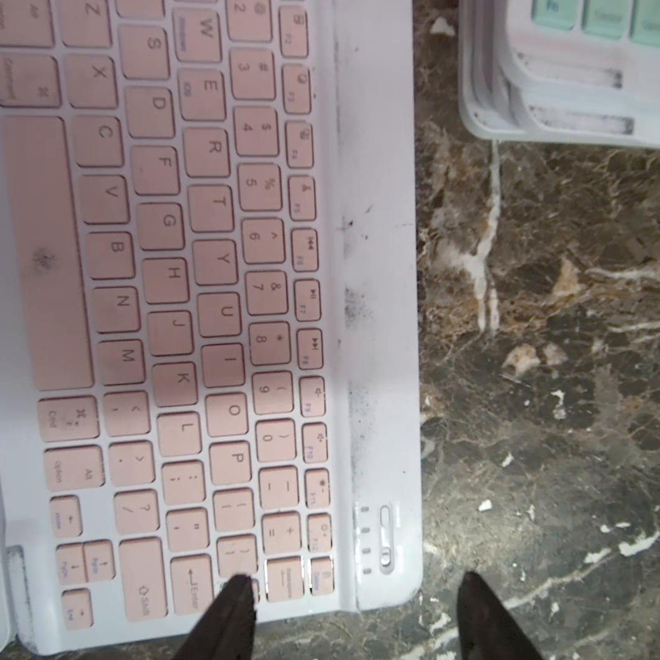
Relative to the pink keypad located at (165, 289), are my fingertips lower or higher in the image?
lower
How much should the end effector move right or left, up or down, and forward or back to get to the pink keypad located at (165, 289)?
left 0.067 m; up 0.042 m; forward 0.083 m
